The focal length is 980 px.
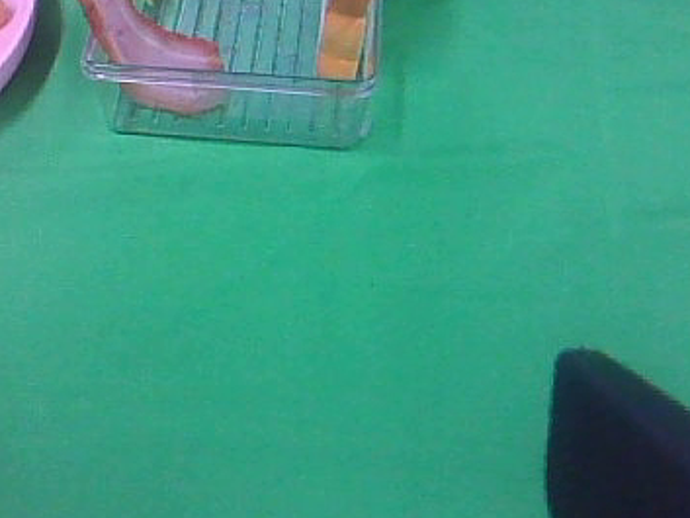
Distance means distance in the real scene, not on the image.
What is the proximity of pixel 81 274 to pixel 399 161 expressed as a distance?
152 millimetres

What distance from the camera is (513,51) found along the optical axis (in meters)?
0.495

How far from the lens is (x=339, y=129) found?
0.450 metres

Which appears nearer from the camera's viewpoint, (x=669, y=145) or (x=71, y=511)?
(x=71, y=511)

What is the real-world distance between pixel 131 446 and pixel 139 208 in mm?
111

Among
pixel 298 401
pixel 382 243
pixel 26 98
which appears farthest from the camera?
pixel 26 98

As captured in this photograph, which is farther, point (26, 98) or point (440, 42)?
point (440, 42)

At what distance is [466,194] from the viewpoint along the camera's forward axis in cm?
44.2

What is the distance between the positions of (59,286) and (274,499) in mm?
127

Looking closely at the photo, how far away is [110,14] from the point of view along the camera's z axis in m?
0.430

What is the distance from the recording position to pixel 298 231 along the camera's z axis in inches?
16.74

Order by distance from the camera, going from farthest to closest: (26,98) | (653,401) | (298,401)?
(26,98) → (298,401) → (653,401)

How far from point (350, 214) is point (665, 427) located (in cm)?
33.4

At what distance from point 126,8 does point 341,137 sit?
0.118 metres

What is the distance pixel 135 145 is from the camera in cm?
44.7

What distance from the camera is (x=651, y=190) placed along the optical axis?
17.71 inches

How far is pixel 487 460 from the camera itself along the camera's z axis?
37.3 centimetres

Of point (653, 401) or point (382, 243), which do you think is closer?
point (653, 401)

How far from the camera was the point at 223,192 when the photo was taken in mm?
434

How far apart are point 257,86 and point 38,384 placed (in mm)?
159

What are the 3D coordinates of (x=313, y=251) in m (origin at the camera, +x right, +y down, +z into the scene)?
(-0.013, -0.003, 0.420)

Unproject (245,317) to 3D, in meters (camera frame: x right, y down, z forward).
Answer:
(-0.041, 0.024, 0.400)

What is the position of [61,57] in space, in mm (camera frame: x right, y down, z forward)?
(-142, -101, 475)
